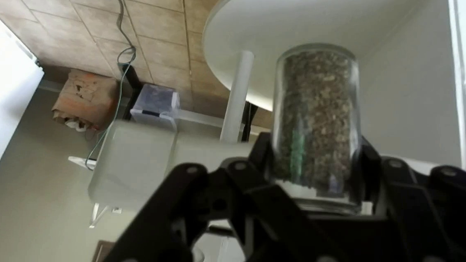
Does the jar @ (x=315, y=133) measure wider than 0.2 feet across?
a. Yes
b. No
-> b. No
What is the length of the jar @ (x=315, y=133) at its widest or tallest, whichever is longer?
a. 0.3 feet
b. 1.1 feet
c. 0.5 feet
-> a. 0.3 feet
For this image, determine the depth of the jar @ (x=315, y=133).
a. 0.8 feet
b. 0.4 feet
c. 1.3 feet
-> b. 0.4 feet
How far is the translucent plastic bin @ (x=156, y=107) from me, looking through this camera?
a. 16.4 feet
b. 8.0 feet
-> b. 8.0 feet
